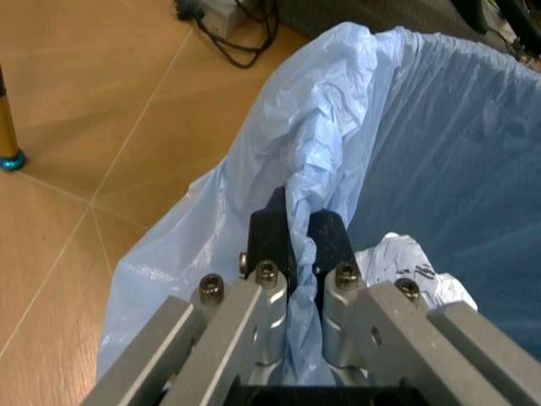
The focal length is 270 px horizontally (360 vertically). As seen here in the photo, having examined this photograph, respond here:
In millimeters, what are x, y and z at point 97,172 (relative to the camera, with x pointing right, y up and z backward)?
(-266, 34, -418)

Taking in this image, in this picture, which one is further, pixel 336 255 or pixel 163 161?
pixel 163 161

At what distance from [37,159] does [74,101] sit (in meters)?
0.10

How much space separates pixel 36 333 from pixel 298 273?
367mm

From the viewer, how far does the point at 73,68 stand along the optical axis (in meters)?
0.49

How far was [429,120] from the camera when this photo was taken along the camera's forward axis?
16.3 centimetres

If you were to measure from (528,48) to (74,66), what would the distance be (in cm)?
142.5

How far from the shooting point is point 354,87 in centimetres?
10.4

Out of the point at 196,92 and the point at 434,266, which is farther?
the point at 196,92

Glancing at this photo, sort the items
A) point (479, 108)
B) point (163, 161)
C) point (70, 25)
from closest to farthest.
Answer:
1. point (479, 108)
2. point (163, 161)
3. point (70, 25)

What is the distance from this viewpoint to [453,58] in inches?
5.55

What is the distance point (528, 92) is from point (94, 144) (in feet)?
1.69

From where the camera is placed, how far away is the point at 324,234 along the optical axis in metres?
0.10

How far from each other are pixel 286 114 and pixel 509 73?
0.13 meters

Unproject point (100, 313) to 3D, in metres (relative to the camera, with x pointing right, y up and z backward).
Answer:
(-0.213, -0.105, -0.339)

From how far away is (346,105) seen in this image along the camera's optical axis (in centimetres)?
10.4

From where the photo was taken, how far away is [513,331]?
0.18 m

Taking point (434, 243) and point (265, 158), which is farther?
point (434, 243)

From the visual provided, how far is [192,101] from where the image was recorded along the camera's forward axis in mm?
539

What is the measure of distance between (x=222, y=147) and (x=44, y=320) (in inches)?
12.62

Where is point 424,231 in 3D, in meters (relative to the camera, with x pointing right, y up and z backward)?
(0.122, -0.017, -0.210)

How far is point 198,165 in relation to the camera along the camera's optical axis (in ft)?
1.56

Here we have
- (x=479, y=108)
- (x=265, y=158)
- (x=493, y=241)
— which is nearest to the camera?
(x=265, y=158)
